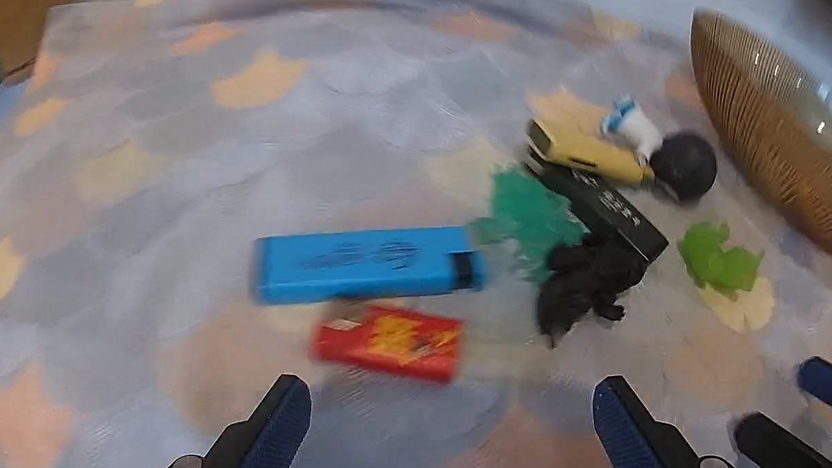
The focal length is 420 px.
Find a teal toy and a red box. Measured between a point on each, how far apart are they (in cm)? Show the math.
Teal toy: at (525, 218), depth: about 16.5 cm
Red box: at (388, 343), depth: about 12.9 cm
Difference in the image plane: about 6.5 cm
Depth difference = 16.5 - 12.9 = 3.6 cm
Straight-line distance = sqrt(difference in the image plane^2 + depth difference^2) = sqrt(6.5^2 + 3.6^2) = 7.4 cm
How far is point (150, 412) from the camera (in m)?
0.108
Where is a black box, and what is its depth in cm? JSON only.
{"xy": [610, 211], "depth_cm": 17.6}
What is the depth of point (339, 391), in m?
0.126
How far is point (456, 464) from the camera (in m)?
0.119
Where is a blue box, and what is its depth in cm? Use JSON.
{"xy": [360, 266], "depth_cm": 14.1}
